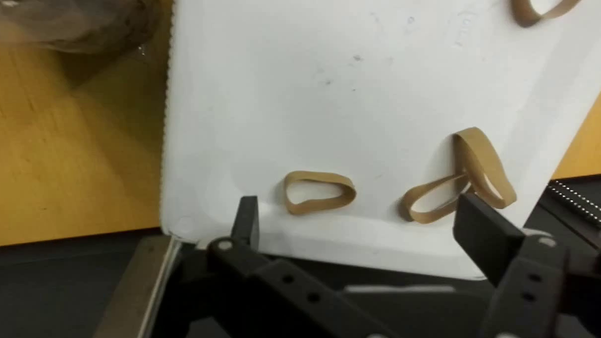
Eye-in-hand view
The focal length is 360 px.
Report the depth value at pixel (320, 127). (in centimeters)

23.9 cm.

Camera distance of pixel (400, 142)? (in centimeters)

About 24.9 cm.

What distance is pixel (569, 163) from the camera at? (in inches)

I'd estimate 17.6 in.

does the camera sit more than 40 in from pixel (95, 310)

no

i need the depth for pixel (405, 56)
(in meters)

0.225 m or so.

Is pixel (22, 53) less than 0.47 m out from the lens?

yes

